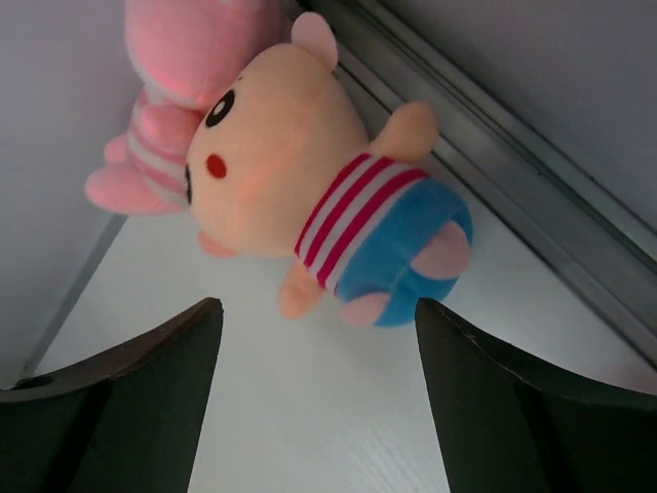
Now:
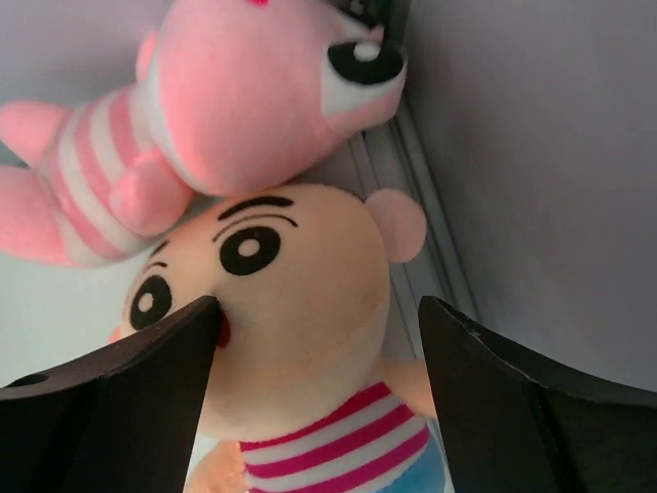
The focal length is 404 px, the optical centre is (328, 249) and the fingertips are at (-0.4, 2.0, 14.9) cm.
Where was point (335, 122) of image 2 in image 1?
[235, 3]
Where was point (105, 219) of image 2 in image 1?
[160, 161]
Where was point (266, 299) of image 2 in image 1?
[234, 130]
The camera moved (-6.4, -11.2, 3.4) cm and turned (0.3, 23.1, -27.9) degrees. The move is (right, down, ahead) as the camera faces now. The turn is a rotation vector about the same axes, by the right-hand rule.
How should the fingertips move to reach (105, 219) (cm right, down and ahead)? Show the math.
Match in image 1: (160, 161)
Lens distortion: small
Corrected for the turn = (160, 161) rotated by (-0.3, -23.1, 27.9) degrees = (12, 6)
Disparity in y = 6 − 219 = -213 px
Pixels from centre = 6 − 249 = -243 px
Depth = (focal length × move down − pixels from centre × move ahead) ÷ disparity = (404 × (-11.2) − (-243) × 3.4) ÷ (-213) = (-4524.8 − (-826.2)) ÷ (-213) = -3698.6 ÷ (-213) = 17.4 cm
Right of the camera ≈ -9.8 cm
Down from the camera ≈ -1.3 cm
Offset = (right, down, depth) − fingertips = (-9.8, -1.3, 17.4) − (-0.4, 2.0, 14.9) = (-9.4, -3.3, 2.5) cm
Between the fingers? no
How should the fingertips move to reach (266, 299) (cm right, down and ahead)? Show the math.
Match in image 1: (234, 130)
Lens distortion: small
Corrected for the turn = (234, 130) rotated by (-0.3, -23.1, 27.9) degrees = (126, 35)
Disparity in y = 35 − 299 = -264 px
Pixels from centre = 35 − 249 = -214 px
Depth = (focal length × move down − pixels from centre × move ahead) ÷ disparity = (404 × (-11.2) − (-214) × 3.4) ÷ (-264) = (-4524.8 − (-727.6)) ÷ (-264) = -3797.2 ÷ (-264) = 14.4 cm
Right of the camera = (x − centre x) × depth ÷ focal length = (266 − 328) × 14.4 ÷ 404 = -2.2 cm
Down from the camera = (y − centre y) × depth ÷ focal length = (299 − 249) × 14.4 ÷ 404 = 1.8 cm
Offset = (right, down, depth) − fingertips = (-2.2, 1.8, 14.4) − (-0.4, 2.0, 14.9) = (-1.8, -0.2, -0.5) cm
Between the fingers? yes
